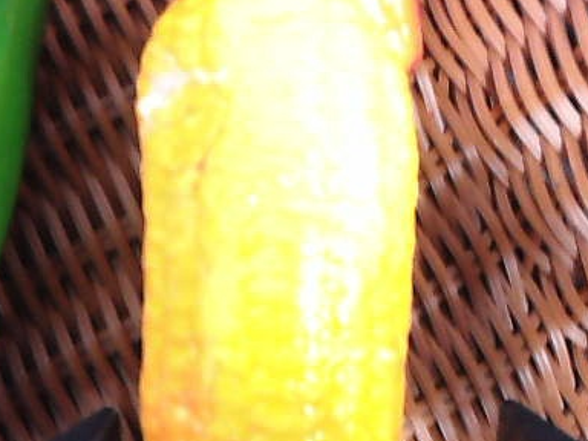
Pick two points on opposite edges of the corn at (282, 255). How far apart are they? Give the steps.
Physical size ≈ 4.4 cm
Opposite edges: (143, 255), (414, 255)
Size in the image = 414 − 143 = 271 px
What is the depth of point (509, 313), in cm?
15.6
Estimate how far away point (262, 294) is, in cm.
10.0
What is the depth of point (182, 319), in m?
0.10
